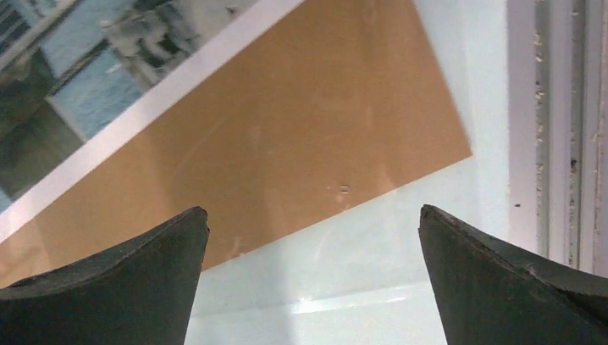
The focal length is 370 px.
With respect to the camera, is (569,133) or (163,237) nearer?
(163,237)

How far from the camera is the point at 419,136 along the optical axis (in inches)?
8.20

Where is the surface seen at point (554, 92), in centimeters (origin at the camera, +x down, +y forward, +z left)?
(-4.8, 21.5, -15.2)

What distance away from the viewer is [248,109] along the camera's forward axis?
21.0cm

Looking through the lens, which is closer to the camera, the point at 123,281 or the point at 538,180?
the point at 123,281

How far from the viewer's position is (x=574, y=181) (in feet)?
0.768

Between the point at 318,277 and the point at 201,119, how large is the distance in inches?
4.83

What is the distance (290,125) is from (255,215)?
60mm

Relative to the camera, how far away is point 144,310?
0.310ft

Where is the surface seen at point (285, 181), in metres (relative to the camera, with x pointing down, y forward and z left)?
(0.006, 0.220, 0.011)

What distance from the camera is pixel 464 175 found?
21.4 cm

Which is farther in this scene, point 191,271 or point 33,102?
point 33,102

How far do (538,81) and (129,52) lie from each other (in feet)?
0.773

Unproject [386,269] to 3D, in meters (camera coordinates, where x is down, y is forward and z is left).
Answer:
(0.062, 0.232, -0.053)

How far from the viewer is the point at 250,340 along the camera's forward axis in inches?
9.94

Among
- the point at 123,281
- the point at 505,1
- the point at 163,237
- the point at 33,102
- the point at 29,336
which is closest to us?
the point at 29,336

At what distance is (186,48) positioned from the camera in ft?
0.666

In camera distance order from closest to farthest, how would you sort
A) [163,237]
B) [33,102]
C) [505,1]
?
1. [163,237]
2. [505,1]
3. [33,102]

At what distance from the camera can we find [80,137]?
22.0cm

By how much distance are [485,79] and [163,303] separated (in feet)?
0.631

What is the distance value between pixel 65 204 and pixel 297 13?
185 mm

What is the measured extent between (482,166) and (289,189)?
0.116 metres

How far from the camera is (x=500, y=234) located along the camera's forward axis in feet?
0.732
